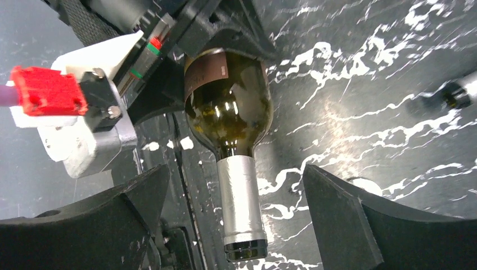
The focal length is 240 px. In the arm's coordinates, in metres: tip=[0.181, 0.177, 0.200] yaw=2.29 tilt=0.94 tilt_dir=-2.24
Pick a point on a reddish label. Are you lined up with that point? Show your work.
Reddish label: at (207, 70)
Going straight down, the gripper lands at: (243, 166)
Gap right in the image ≈ -0.028 m
Gap up in the image ≈ 0.073 m
Image right, in the arm's axes = (cos(yaw), sin(yaw)) = (cos(2.29), sin(2.29)) = (-0.659, 0.752)
Image up, in the arm's axes = (-sin(yaw), cos(yaw)) = (-0.752, -0.659)
Move = gap right × image right + gap up × image up = -0.028 × (-0.659, 0.752) + 0.073 × (-0.752, -0.659) = (-0.036, -0.069) m
New position = tip + move = (0.181, 0.177) + (-0.036, -0.069) = (0.145, 0.108) m
Distance to move = √((-0.036)² + (-0.069)²) = 0.078 m
Lined up (within 0.02 m)? 0.078 ≥ 0.02, so no
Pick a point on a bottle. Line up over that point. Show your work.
Bottle: at (229, 111)
Going straight down, the gripper lands at: (243, 166)
Gap right in the image ≈ -0.010 m
Gap up in the image ≈ 0.039 m
Image right, in the arm's axes = (cos(yaw), sin(yaw)) = (cos(2.29), sin(2.29)) = (-0.659, 0.752)
Image up, in the arm's axes = (-sin(yaw), cos(yaw)) = (-0.752, -0.659)
Move = gap right × image right + gap up × image up = -0.010 × (-0.659, 0.752) + 0.039 × (-0.752, -0.659) = (-0.023, -0.033) m
New position = tip + move = (0.181, 0.177) + (-0.023, -0.033) = (0.158, 0.144) m
Distance to move = √((-0.023)² + (-0.033)²) = 0.040 m
Lined up to begin with (within 0.02 m)? 0.040 ≥ 0.02, so no
